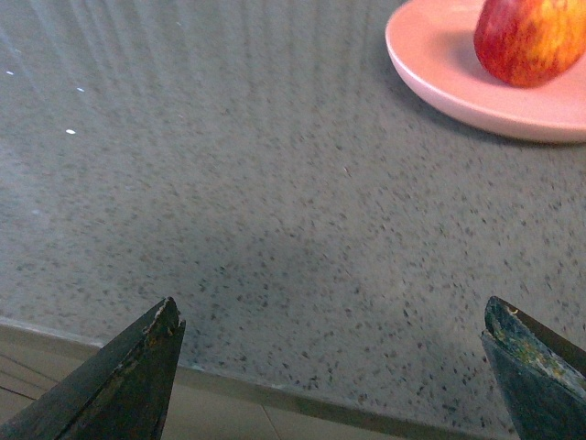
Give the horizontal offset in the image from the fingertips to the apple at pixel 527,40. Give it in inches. Approximately 5.2 in right.
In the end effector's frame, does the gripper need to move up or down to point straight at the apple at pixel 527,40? Go up.
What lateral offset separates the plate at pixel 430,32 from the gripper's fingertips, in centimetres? 10.7 cm right, more or less.
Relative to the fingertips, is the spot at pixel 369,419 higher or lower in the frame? The spot at pixel 369,419 is lower in the frame.
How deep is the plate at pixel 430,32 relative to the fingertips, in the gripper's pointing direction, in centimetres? 26.6 cm from the fingertips.
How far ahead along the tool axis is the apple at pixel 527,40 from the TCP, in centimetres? 16.4 cm in the pointing direction.
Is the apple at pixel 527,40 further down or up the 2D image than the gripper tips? The apple at pixel 527,40 is further up in the 2D image.
